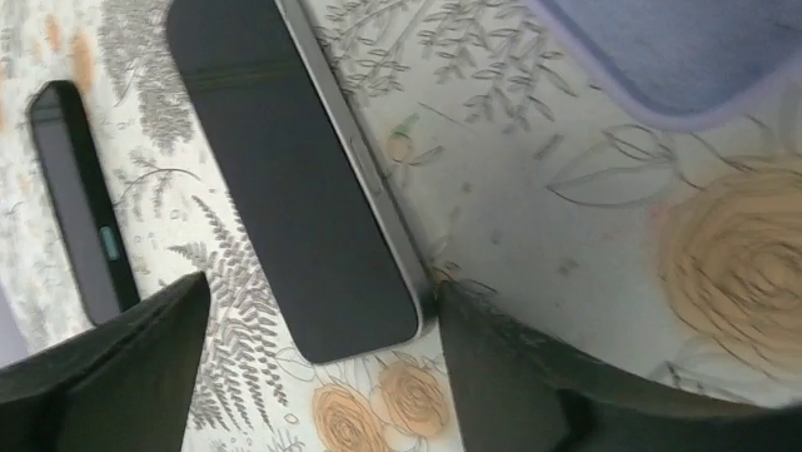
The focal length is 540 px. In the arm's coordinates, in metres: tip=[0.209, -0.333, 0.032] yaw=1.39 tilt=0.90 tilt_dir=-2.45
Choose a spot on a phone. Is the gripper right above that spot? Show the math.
Phone: at (350, 283)
Spot straight below the gripper: (369, 271)
Error right in the image ≈ -0.008 m
Error up in the image ≈ -0.007 m
Image right, in the arm's axes = (cos(yaw), sin(yaw)) = (cos(1.39), sin(1.39)) = (0.180, 0.984)
Image up, in the arm's axes = (-sin(yaw), cos(yaw)) = (-0.984, 0.180)
Move = error right * image right + error up * image up = -0.008 * (0.180, 0.984) + (-0.007) * (-0.984, 0.180) = (0.005, -0.009) m
Target = tip + move = (0.209, -0.333) + (0.005, -0.009) = (0.214, -0.342) m
Length of the move = sqrt(0.005^2 + (-0.009)^2) = 0.010 m
Lined up (within 0.02 m)? 0.010 < 0.02, so yes
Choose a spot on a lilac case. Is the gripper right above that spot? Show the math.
Lilac case: at (692, 8)
Spot straight below the gripper: (369, 271)
Error right in the image ≈ 0.070 m
Error up in the image ≈ 0.073 m
Image right, in the arm's axes = (cos(yaw), sin(yaw)) = (cos(1.39), sin(1.39)) = (0.180, 0.984)
Image up, in the arm's axes = (-sin(yaw), cos(yaw)) = (-0.984, 0.180)
Move = error right * image right + error up * image up = 0.070 * (0.180, 0.984) + 0.073 * (-0.984, 0.180) = (-0.059, 0.082) m
Target = tip + move = (0.209, -0.333) + (-0.059, 0.082) = (0.150, -0.251) m
Length of the move = sqrt((-0.059)^2 + 0.082^2) = 0.101 m
Lined up (within 0.02 m)? 0.101 >= 0.02, so no
